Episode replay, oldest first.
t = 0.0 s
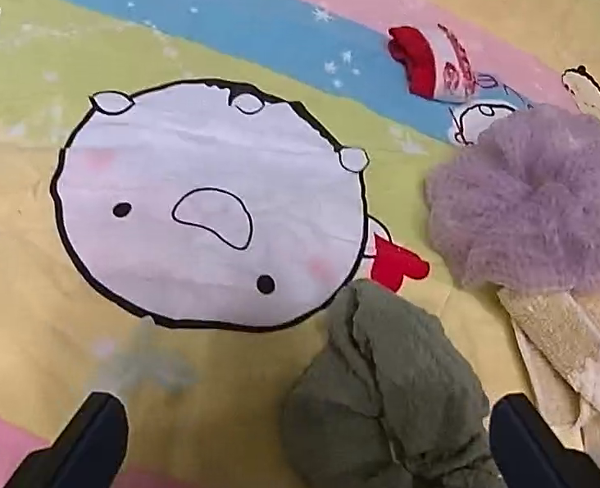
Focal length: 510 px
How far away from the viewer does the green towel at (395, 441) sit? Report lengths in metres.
0.151
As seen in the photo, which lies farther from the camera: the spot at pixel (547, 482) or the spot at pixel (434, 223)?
spot at pixel (434, 223)
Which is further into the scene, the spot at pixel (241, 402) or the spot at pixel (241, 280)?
spot at pixel (241, 280)
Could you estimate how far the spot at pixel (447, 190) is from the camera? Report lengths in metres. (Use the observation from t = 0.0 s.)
0.240
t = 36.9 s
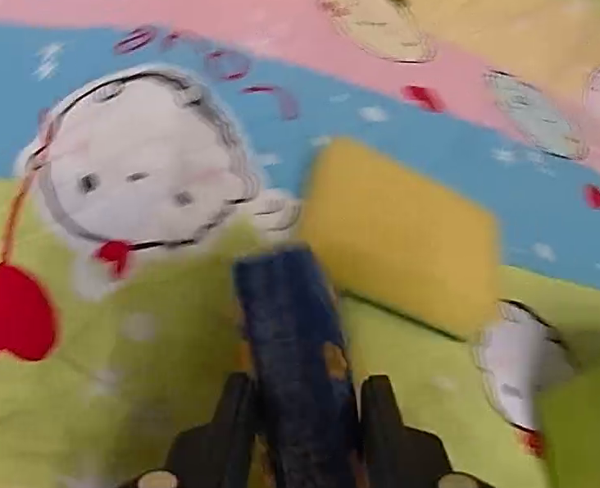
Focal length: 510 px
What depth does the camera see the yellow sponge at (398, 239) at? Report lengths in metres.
0.199
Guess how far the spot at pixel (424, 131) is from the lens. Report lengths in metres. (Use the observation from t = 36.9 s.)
0.300
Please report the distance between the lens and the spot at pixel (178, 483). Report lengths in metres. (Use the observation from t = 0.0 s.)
0.146
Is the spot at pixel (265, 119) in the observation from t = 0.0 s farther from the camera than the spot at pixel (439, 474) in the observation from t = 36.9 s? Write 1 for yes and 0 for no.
1
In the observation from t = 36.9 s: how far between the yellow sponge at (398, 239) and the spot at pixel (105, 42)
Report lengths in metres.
0.189
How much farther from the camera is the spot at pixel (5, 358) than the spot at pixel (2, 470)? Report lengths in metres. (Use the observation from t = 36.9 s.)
0.021
